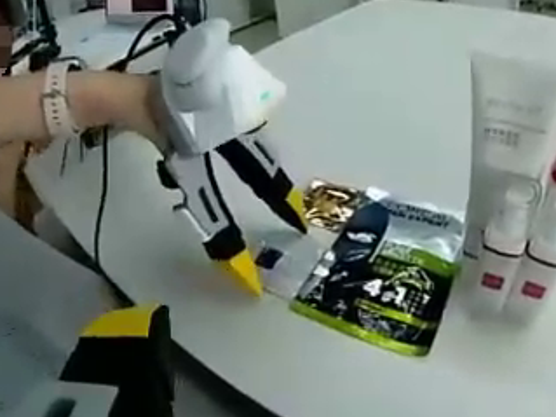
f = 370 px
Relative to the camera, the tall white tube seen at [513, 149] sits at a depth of 177mm.
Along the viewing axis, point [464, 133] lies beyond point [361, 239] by 88mm.
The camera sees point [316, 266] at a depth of 321mm.
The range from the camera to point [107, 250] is 394mm.
